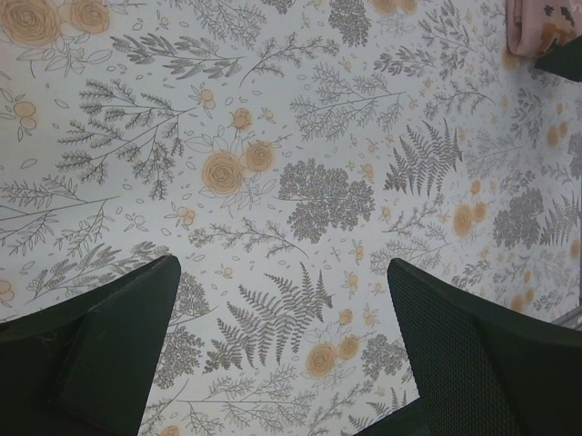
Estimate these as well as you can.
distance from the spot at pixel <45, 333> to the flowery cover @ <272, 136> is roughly thirty-one centimetres
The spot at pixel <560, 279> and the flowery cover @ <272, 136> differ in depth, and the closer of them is the flowery cover @ <272, 136>.
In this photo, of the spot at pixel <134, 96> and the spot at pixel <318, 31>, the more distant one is the spot at pixel <318, 31>.
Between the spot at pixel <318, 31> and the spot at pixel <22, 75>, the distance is twenty-seven centimetres.
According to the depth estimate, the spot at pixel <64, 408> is seven centimetres from the camera.
